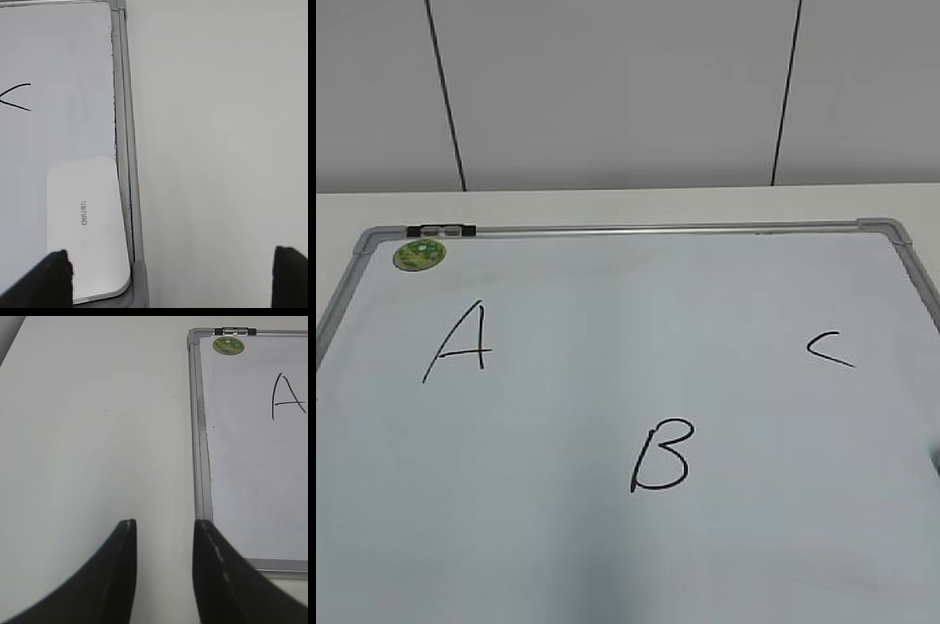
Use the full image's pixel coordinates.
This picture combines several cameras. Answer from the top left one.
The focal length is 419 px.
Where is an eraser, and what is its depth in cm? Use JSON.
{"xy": [88, 227], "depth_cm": 34.7}
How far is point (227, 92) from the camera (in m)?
0.476
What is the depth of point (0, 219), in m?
0.368
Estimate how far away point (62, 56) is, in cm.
49.7
